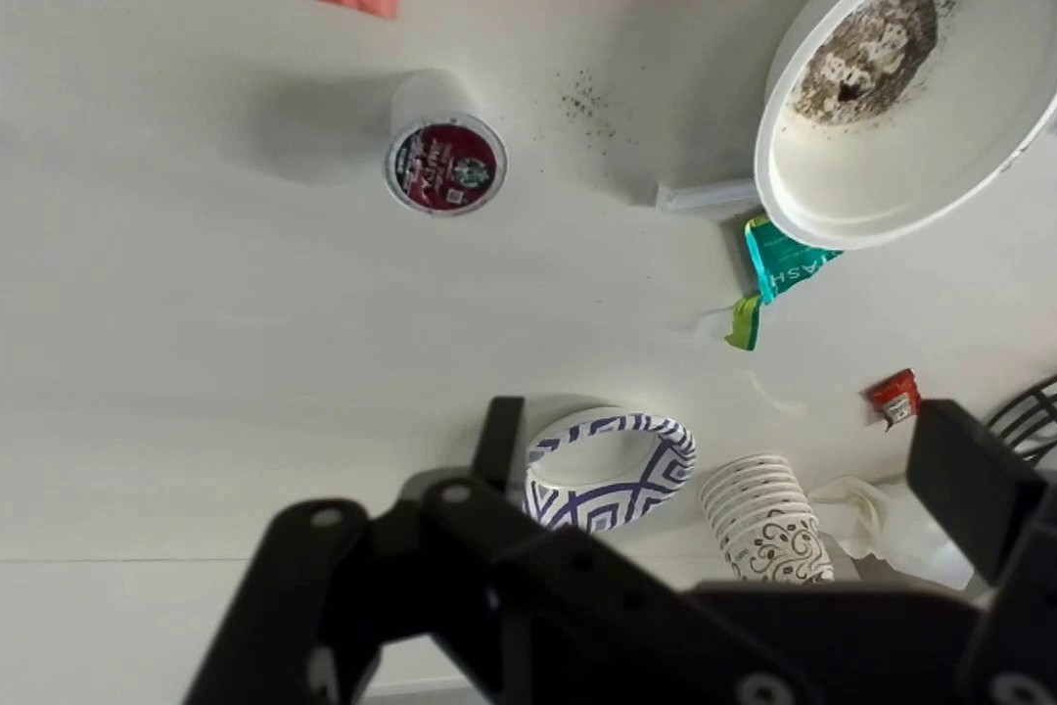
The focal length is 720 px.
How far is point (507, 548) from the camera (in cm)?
9.7
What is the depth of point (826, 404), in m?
0.59
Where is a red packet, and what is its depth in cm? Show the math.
Position in the image: (896, 397)
Opposite edges: (874, 410), (917, 386)
Apparent span = √((917 − 874)² + (410 − 386)²) = 49 px
Real span ≈ 3.9 cm
Depth = focal length × real span / apparent span = 720 × 3.9 / 49 = 57.3 cm
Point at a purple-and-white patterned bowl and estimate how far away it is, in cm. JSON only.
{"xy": [625, 500], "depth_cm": 58.4}
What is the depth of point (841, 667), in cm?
8.3
